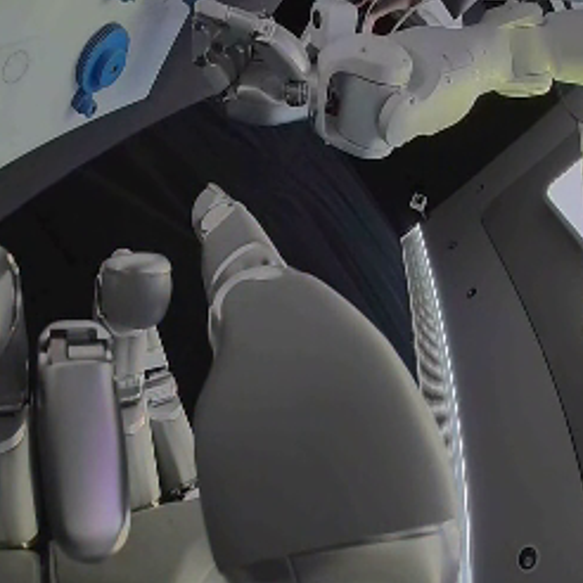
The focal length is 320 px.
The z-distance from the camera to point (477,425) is 1.44 m.
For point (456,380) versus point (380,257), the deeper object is point (380,257).
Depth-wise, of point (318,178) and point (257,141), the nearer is point (257,141).
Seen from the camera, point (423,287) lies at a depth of 2.35 m.
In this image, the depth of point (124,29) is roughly 0.23 m.
